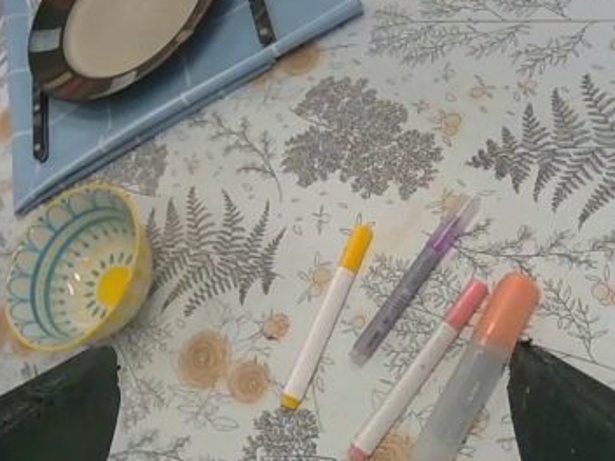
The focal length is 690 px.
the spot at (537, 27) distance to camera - 452 millimeters
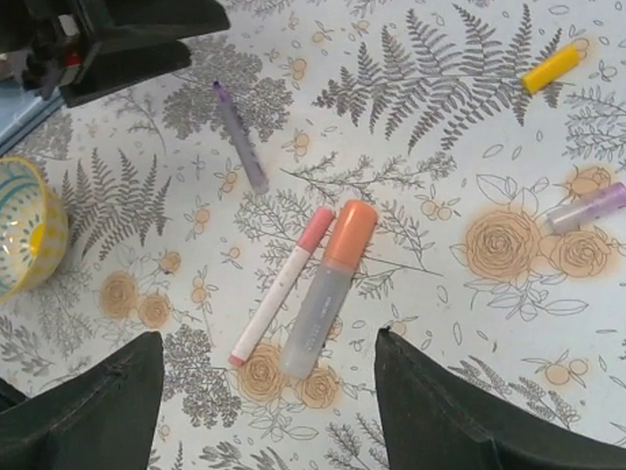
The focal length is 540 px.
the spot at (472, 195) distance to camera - 331 millimeters
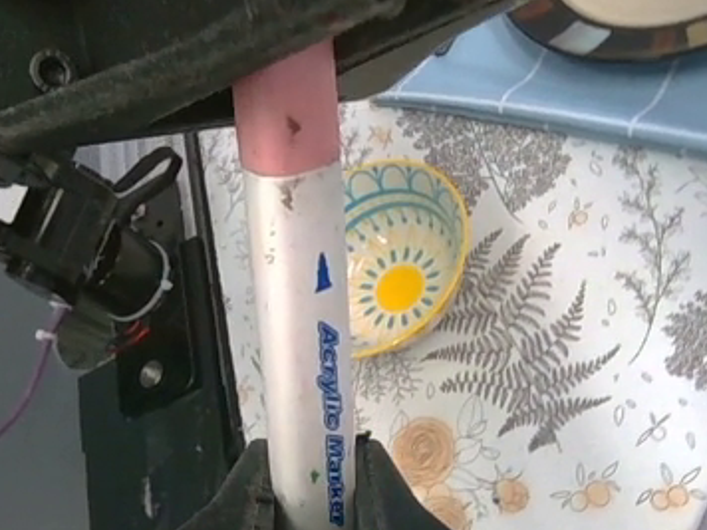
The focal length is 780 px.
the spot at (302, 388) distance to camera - 100 millimeters
